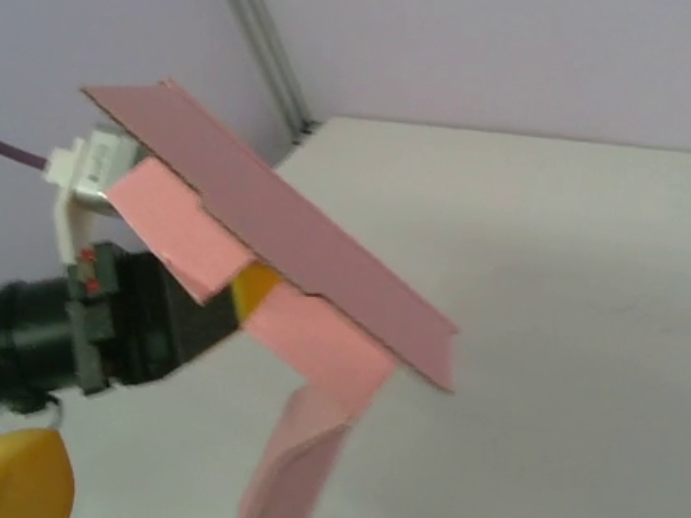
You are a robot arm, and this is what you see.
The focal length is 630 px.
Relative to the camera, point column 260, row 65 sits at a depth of 923 mm.
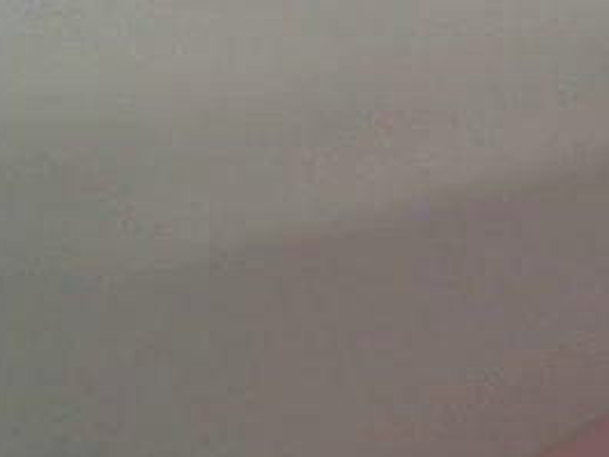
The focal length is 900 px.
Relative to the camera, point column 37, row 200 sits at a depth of 217 mm.
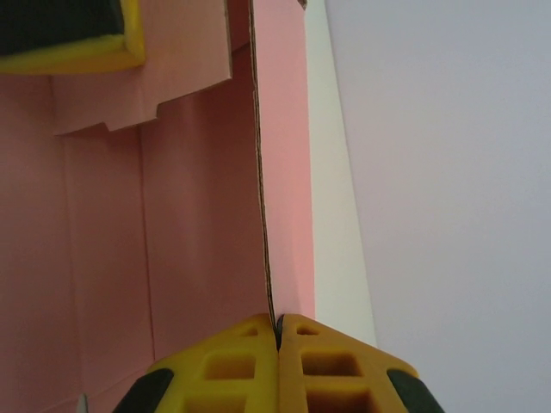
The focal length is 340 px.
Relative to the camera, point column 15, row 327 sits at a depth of 119 mm.
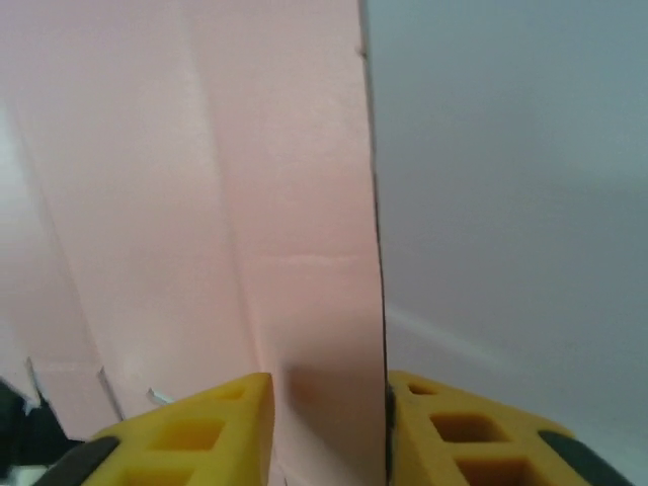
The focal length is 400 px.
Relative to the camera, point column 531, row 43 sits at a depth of 181 mm.
